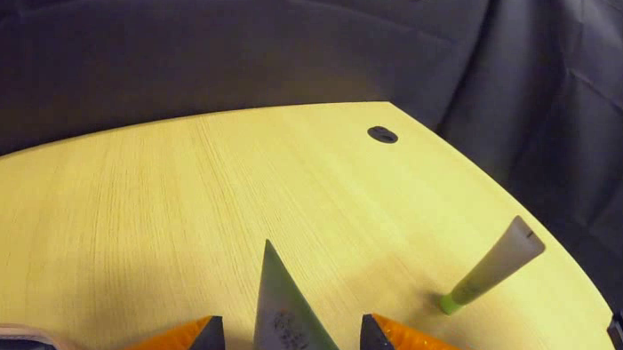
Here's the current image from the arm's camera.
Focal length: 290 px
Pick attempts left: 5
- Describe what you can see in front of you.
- I see a light yellow wooden table with a dark fabric backdrop behind it. A greyish tube with a green lower end stands on the right, and there is a dark round spot near the far edge. Orange and black gripper parts and a grey pointed piece show at the bottom of the view, with part of a rimmed object in the lower left corner.
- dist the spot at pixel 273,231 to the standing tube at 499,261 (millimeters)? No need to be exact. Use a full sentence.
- Measured in 3D, the distance from the spot at pixel 273,231 to the standing tube at 499,261 is 214 millimeters.
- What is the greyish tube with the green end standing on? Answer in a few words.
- On the wooden table.
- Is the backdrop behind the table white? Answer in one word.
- No
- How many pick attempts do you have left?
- I have 5 pick attempts left.
